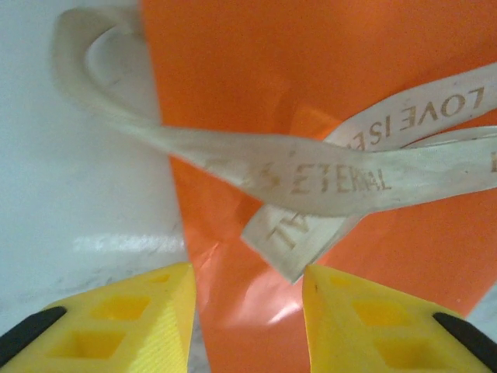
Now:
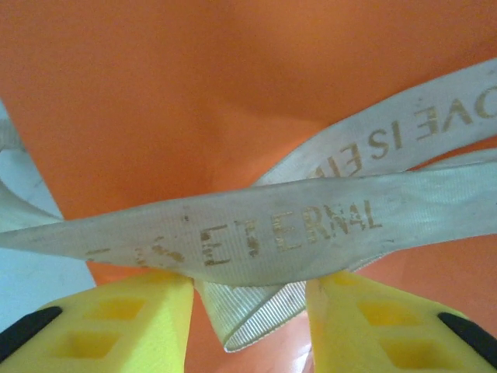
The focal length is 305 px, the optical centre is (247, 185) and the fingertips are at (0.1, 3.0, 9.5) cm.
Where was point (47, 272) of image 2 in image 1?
[99, 180]
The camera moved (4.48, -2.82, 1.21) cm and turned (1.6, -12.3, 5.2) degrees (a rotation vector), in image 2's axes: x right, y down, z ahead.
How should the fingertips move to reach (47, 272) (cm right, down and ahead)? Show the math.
In image 1: (99, 180)
Lens distortion: small
With the camera's turn undone = (99, 180) rotated by (-1.6, 12.3, -5.2) degrees = (174, 198)
Disparity in x = 174 − 47 = 127 px
Pixels from centre = 174 − 247 = -73 px
Depth = (focal length × move right − pixels from centre × move ahead) / disparity = (305 × 4.48 − (-73) × 1.21) / 127 = (1366.4 − (-88.33)) / 127 = 1454.73 / 127 = 11.5 cm
Right of the camera = (x − centre x) × depth / focal length = (47 − 247) × 11.5 / 305 = -7.5 cm
Down from the camera = (y − centre y) × depth / focal length = (272 − 185) × 11.5 / 305 = 3.3 cm
Offset = (right, down, depth) − fingertips = (-7.5, 3.3, 11.5) − (0.1, 3.0, 9.5) = (-7.6, 0.3, 2.0) cm
Between the fingers? no
